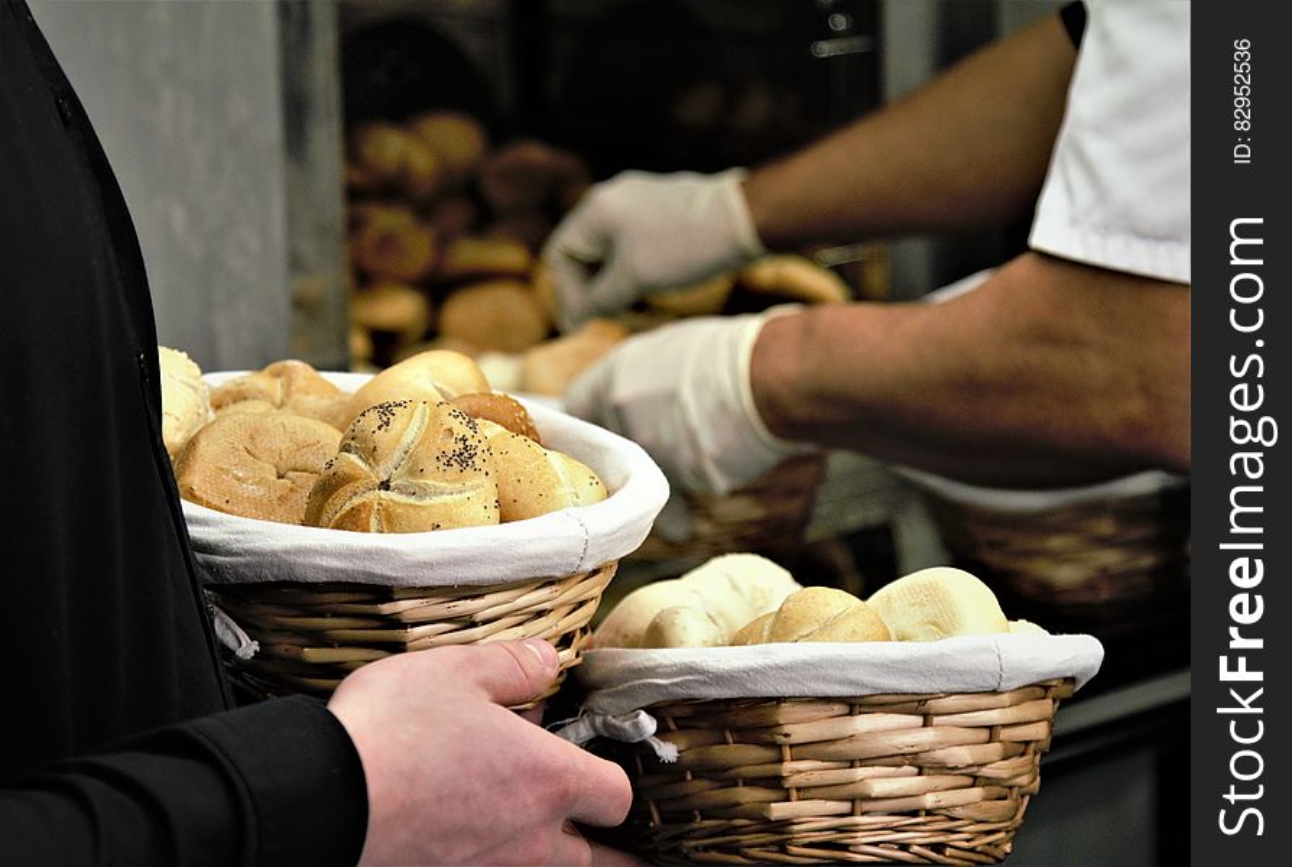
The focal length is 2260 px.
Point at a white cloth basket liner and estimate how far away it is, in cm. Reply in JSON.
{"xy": [833, 668], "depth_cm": 103.8}
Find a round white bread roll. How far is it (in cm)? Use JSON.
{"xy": [704, 598], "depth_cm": 116.9}
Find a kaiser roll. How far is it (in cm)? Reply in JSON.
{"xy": [406, 473], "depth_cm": 104.1}
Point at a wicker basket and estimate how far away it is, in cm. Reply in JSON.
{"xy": [427, 580], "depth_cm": 99.4}
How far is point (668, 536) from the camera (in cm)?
169.7
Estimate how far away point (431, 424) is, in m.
1.050
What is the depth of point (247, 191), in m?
1.667
